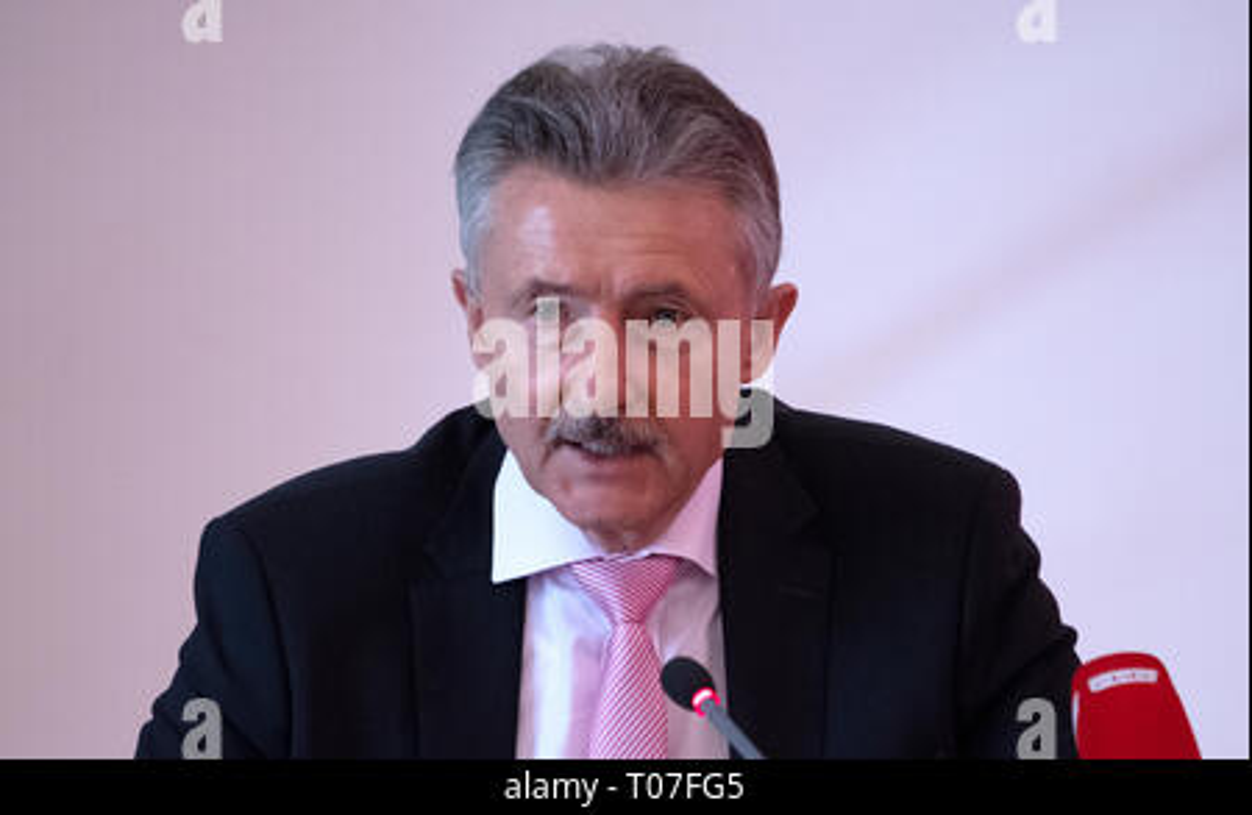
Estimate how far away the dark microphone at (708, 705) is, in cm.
339.5
